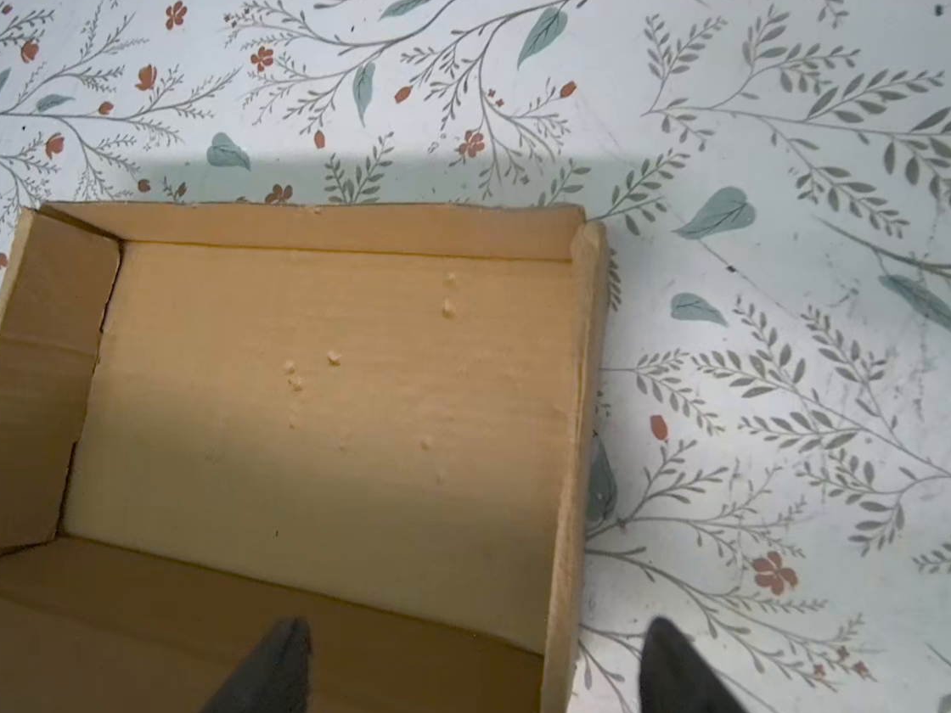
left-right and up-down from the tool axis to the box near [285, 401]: Left by 0.090 meters and down by 0.073 meters.
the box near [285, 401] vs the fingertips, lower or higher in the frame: Higher.
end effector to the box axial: 0.176 meters.
